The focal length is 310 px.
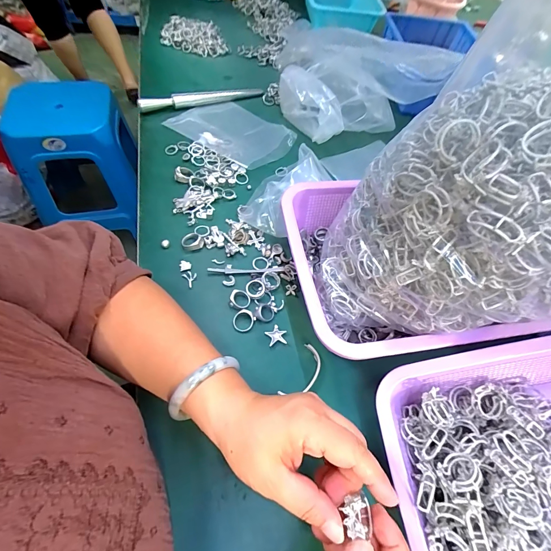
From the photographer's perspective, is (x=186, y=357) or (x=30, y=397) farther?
(x=186, y=357)

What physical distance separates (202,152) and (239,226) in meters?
0.16

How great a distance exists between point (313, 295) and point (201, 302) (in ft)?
0.45

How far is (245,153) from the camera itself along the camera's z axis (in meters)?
0.52

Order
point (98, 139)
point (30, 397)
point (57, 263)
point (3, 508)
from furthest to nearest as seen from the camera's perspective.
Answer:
point (98, 139), point (57, 263), point (30, 397), point (3, 508)

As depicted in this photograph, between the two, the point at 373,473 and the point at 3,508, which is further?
the point at 373,473

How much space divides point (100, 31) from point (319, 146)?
131.2cm

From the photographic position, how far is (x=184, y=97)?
54.6cm

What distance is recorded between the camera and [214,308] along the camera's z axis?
0.36 meters

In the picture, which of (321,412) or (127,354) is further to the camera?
(127,354)

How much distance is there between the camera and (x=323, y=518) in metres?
0.20

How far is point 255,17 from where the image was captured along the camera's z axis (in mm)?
807

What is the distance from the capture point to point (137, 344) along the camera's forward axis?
26.3 centimetres

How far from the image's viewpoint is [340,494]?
0.692 ft

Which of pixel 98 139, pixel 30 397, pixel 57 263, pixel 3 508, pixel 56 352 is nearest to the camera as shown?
pixel 3 508

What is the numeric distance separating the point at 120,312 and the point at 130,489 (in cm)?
13.3

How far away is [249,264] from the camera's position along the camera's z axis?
40.3cm

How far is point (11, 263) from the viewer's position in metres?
0.20

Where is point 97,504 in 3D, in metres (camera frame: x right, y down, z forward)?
(-0.103, 0.132, 0.181)

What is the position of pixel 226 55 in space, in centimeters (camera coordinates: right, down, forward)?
(-10.8, -48.0, 68.5)

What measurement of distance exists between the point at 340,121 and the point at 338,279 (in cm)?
31.2

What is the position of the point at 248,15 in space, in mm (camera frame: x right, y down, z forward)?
(-68, -658, 795)

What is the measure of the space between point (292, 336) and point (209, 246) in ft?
0.52
